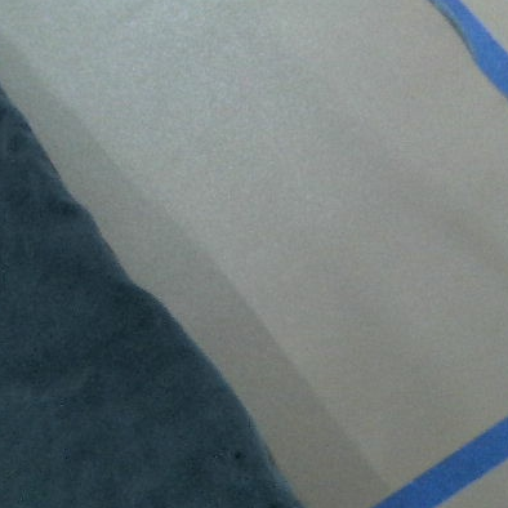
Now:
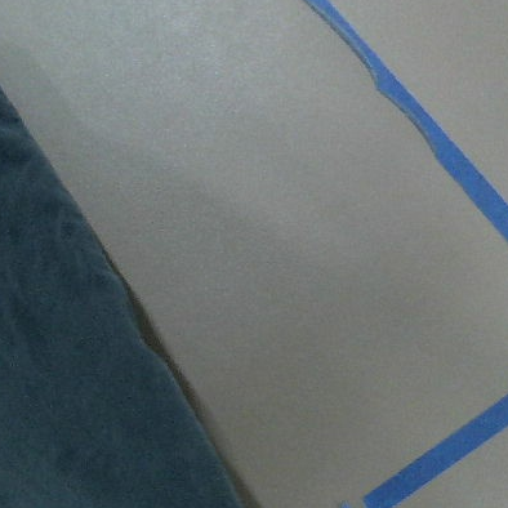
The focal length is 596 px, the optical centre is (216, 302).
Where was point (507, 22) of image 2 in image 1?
out of view
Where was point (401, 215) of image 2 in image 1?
[430, 138]
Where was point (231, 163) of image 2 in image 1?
[211, 66]
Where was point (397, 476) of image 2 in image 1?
[413, 483]
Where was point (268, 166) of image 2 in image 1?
[259, 72]
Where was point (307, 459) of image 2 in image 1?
[290, 455]
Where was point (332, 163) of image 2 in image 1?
[342, 69]
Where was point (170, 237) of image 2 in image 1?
[127, 157]
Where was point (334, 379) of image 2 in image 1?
[332, 349]
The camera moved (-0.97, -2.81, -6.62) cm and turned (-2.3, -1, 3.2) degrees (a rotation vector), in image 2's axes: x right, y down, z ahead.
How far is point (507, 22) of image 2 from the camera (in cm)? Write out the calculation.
In image 1: out of view, so can't triangulate
Estimated depth ≈ 25.8 cm
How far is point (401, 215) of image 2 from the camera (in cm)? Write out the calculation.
In image 1: (430, 138)
Lens distortion: small
Without the rotation = (430, 138) rotated by (2.3, 1, -3.2) degrees = (434, 99)
Disparity in y = 99 − 215 = -116 px
Pixels from centre = 99 − 302 = -203 px
Depth = (focal length × move down − pixels from centre × move ahead) ÷ disparity = (596 × (-2.81) − (-203) × (-6.62)) ÷ (-116) = (-1674.76 − 1343.86) ÷ (-116) = -3018.62 ÷ (-116) = 26.0 cm
